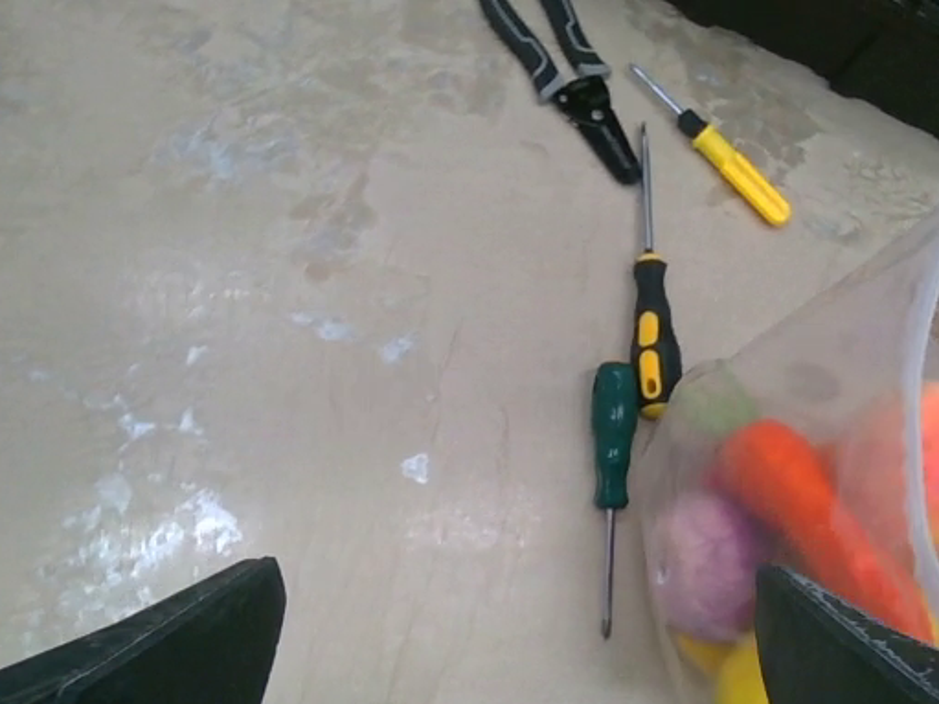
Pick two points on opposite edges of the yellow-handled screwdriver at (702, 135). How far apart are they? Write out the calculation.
Physical size ≈ 14.9 cm
Endpoints: (631, 64), (786, 219)
Size in pixels = √((786 - 631)² + (219 - 64)²) = 219 px
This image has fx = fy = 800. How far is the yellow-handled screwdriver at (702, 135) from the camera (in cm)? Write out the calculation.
Distance = focal length × physical size / size in pixels = 800 × 14.9 / 219 = 54.4 cm
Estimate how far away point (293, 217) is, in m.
0.458
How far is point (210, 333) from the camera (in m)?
0.434
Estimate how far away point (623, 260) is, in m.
0.509
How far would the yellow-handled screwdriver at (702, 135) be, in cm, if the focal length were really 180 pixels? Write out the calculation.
Distance = focal length × physical size / size in pixels = 180 × 14.9 / 219 = 12.2 cm
